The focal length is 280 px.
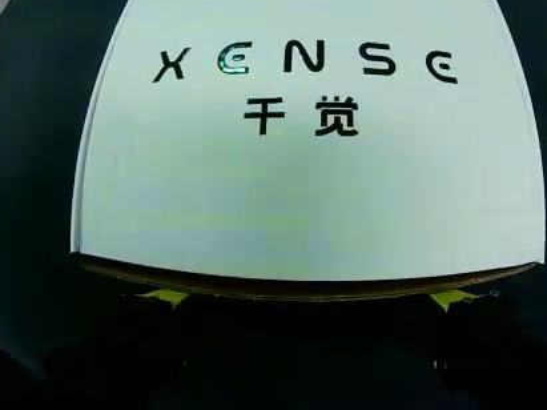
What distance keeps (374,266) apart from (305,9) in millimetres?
89

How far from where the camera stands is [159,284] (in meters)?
0.086

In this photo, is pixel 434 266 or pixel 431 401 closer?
pixel 434 266

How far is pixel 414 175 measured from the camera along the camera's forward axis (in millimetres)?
74

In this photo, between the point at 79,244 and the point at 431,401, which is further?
the point at 431,401

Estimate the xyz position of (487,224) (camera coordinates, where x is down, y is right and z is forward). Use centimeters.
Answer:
(0.8, 6.7, 7.0)

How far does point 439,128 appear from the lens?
74mm

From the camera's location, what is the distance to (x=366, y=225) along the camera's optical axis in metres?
0.074

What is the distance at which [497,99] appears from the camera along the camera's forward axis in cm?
7.3

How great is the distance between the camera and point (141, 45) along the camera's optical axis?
88mm

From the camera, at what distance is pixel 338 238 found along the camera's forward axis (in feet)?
0.245

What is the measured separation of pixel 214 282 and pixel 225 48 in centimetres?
7.6

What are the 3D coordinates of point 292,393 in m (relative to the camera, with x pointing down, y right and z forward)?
(0.094, 0.006, 0.117)

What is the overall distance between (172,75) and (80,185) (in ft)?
0.172

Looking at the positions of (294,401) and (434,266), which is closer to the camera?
(434,266)

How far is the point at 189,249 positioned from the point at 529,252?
0.371 feet

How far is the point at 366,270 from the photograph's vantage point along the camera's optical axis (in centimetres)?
7.3

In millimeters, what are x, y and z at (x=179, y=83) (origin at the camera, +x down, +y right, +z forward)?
(-40, -33, 84)

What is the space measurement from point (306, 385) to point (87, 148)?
0.460 ft

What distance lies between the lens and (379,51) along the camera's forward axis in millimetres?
78

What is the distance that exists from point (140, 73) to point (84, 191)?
4.7 centimetres
